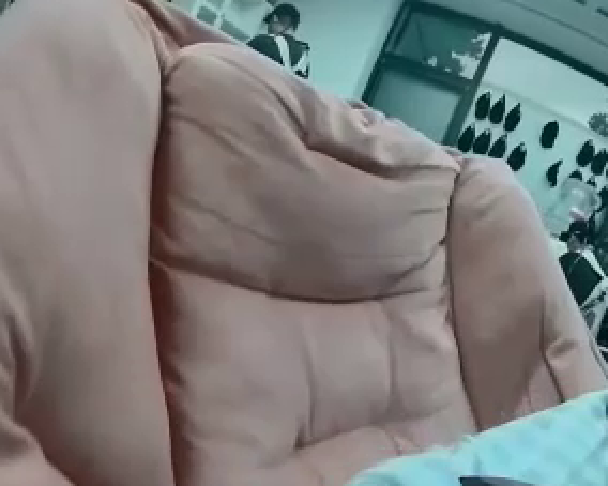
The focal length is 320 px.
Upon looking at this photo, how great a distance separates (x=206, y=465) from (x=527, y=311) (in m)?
0.390

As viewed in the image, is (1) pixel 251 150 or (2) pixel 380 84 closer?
(1) pixel 251 150

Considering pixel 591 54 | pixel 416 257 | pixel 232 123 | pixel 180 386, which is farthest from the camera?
pixel 591 54

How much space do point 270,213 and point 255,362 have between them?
0.404ft

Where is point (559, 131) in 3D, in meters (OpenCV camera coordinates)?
(2.278, -1.225, 2.449)

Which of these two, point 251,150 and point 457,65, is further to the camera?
point 457,65

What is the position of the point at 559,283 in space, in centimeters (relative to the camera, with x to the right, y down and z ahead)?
(33.9, 4.2, 34.3)

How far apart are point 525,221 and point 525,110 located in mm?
3062

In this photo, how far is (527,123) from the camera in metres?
2.596

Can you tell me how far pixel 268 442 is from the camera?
0.243 meters

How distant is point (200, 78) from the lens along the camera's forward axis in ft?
0.895

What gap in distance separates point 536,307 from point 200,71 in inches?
17.32

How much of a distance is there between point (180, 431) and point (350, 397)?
6.39 inches

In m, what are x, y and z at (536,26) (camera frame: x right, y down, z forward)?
(1.860, -2.167, 2.317)

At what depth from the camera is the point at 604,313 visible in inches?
45.60

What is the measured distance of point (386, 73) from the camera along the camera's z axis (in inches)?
123.53

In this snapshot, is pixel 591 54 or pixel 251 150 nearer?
pixel 251 150

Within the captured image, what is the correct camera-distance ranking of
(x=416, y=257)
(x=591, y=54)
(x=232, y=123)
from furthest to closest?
1. (x=591, y=54)
2. (x=416, y=257)
3. (x=232, y=123)

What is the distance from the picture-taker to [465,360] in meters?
0.362

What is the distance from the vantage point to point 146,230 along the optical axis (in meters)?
0.238

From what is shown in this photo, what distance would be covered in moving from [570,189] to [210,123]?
2.747 m

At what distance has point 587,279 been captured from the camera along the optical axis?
4.279 ft

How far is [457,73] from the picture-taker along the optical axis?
284.9cm
